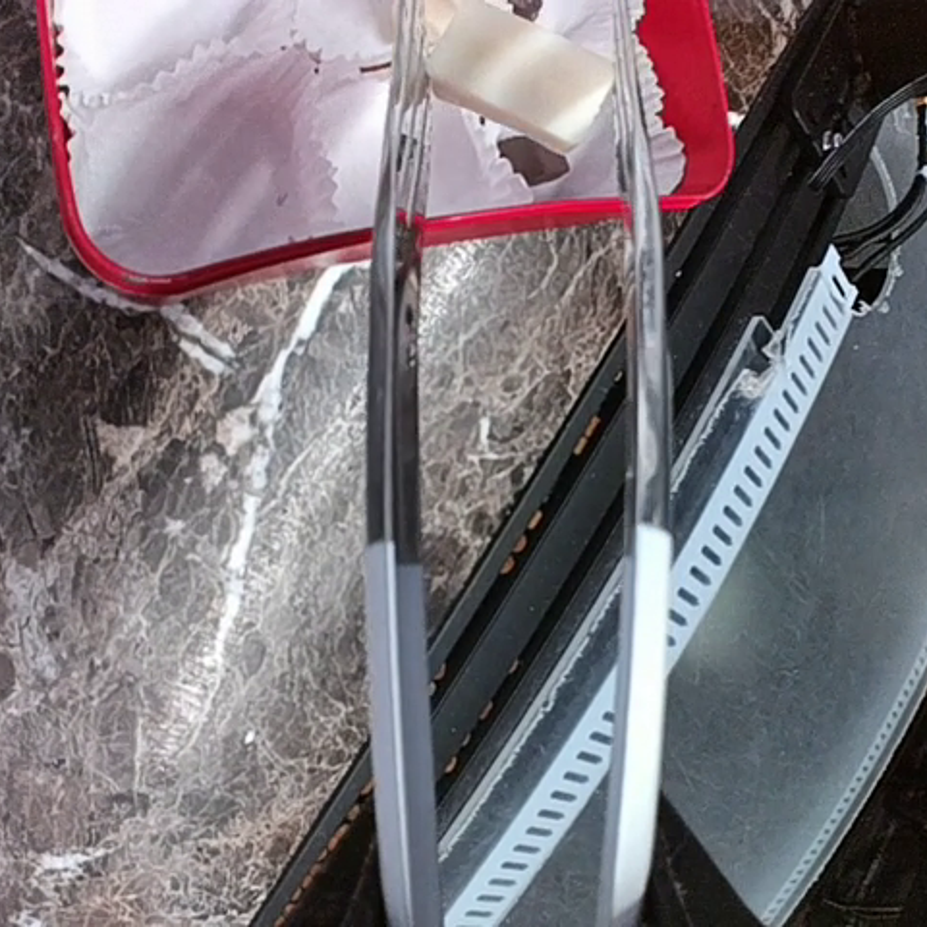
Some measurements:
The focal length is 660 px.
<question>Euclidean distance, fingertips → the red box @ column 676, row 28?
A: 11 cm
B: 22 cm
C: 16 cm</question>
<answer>B</answer>
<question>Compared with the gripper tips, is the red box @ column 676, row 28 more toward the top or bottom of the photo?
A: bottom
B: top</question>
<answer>B</answer>
